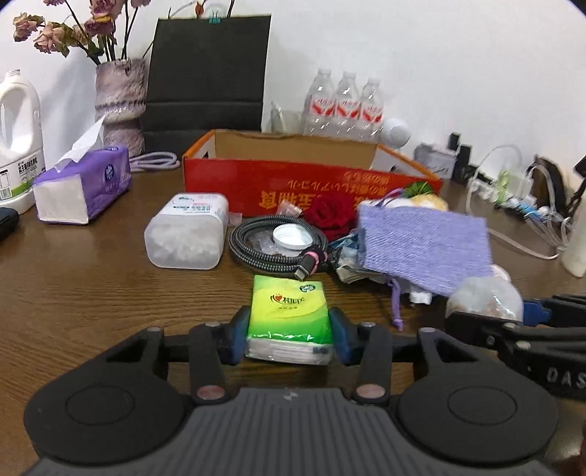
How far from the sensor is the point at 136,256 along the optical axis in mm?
232

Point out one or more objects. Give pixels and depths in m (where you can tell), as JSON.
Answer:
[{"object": "purple woven pouch", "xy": [421, 245], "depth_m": 0.220}, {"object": "clear cotton-swab tub", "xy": [187, 234]}, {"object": "purple tissue box", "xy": [84, 187], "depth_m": 0.248}, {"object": "open red cardboard box", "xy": [311, 183], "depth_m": 0.303}, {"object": "coiled braided cable", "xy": [275, 249]}, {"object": "green tissue pack", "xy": [288, 319], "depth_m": 0.144}]

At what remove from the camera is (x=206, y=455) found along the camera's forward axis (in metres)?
0.038

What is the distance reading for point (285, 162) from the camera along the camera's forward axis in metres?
0.285

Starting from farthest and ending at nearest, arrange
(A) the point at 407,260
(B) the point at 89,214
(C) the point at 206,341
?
(B) the point at 89,214, (A) the point at 407,260, (C) the point at 206,341

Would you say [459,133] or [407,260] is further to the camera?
[459,133]

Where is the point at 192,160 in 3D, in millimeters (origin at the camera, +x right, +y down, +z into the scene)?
(-105, -90, 269)

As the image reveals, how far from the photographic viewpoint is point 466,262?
0.215 m

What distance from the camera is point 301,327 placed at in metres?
0.140

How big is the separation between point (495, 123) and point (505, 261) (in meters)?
0.685

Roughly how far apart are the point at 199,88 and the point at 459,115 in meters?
0.726

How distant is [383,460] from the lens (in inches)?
1.46

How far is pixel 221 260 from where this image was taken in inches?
9.53

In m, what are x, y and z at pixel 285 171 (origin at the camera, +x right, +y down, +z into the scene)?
(-0.006, -0.081, 0.290)

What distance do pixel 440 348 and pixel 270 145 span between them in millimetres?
471

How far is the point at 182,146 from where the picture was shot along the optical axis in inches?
20.48

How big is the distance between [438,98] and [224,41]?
1.947ft

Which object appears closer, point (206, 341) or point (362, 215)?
point (206, 341)
